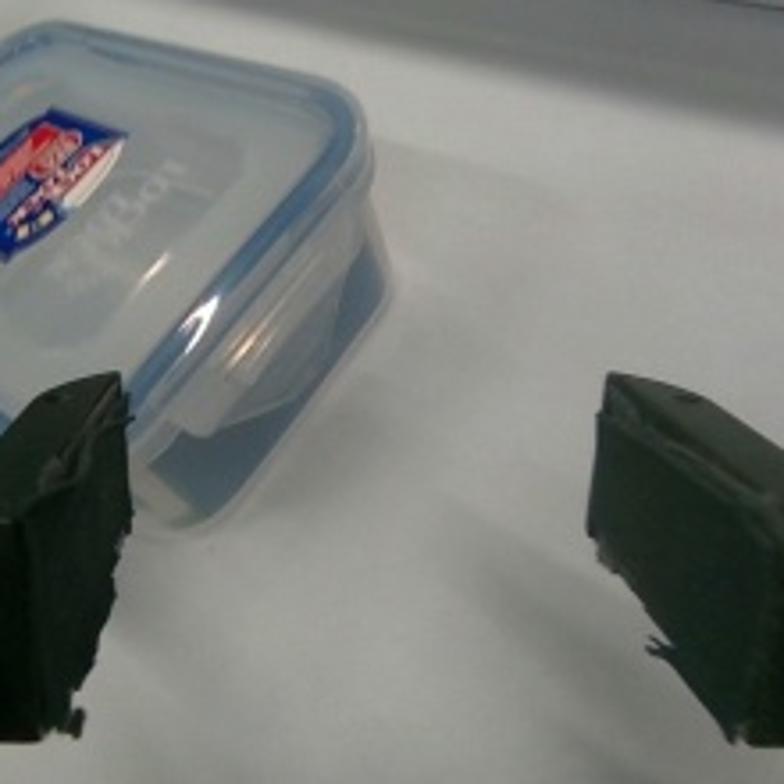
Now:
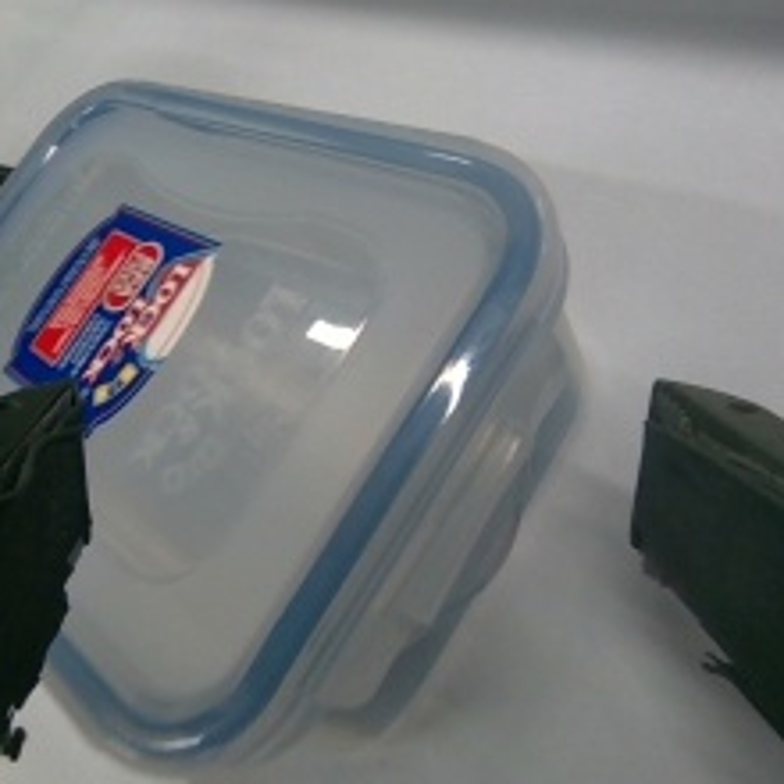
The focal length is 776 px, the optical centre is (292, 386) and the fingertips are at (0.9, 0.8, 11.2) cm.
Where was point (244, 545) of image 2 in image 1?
[128, 324]
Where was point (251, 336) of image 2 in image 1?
[145, 193]
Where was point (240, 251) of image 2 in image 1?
[143, 139]
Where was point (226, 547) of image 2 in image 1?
[114, 326]
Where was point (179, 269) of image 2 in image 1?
[95, 150]
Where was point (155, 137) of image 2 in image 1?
[81, 62]
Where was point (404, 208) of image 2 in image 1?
[268, 116]
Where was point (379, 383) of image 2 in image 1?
[232, 223]
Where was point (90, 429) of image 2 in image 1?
[12, 256]
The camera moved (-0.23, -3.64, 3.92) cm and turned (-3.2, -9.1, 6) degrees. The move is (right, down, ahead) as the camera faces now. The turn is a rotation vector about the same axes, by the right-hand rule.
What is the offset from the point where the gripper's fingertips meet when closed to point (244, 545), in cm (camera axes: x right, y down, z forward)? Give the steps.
In image 1: (128, 324)
Lens distortion: small
Corrected for the turn = (128, 324) rotated by (3.2, 9.1, -6) degrees = (245, 293)
Parallax in y = 293 - 545 = -252 px
Pixels from centre = 293 - 386 = -93 px
Depth = (focal length × move down - pixels from centre × move ahead) / parallax = (776 × (-3.64) - (-93) × 3.92) / (-252) = (-2824.64 - (-364.56)) / (-252) = -2460.08 / (-252) = 9.8 cm
Right of the camera = (x - centre x) × depth / focal length = (244 - 292) × 9.8 / 776 = -0.6 cm
Down from the camera = (y - centre y) × depth / focal length = (545 - 386) × 9.8 / 776 = 2.0 cm
Offset = (right, down, depth) - fingertips = (-0.6, 2.0, 9.8) - (0.9, 0.8, 11.2) = (-1.5, 1.2, -1.4) cm
Between the fingers? yes
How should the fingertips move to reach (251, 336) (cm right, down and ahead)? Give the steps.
In image 1: (145, 193)
Lens distortion: small
Corrected for the turn = (145, 193) rotated by (3.2, 9.1, -6) degrees = (247, 161)
Parallax in y = 161 - 336 = -175 px
Pixels from centre = 161 - 386 = -225 px
Depth = (focal length × move down - pixels from centre × move ahead) / parallax = (776 × (-3.64) - (-225) × 3.92) / (-175) = (-2824.64 - (-882)) / (-175) = -1942.64 / (-175) = 11.1 cm
Right of the camera = (x - centre x) × depth / focal length = (251 - 292) × 11.1 / 776 = -0.6 cm
Down from the camera = (y - centre y) × depth / focal length = (336 - 386) × 11.1 / 776 = -0.7 cm
Offset = (right, down, depth) - fingertips = (-0.6, -0.7, 11.1) - (0.9, 0.8, 11.2) = (-1.5, -1.5, -0.1) cm
Between the fingers? maybe
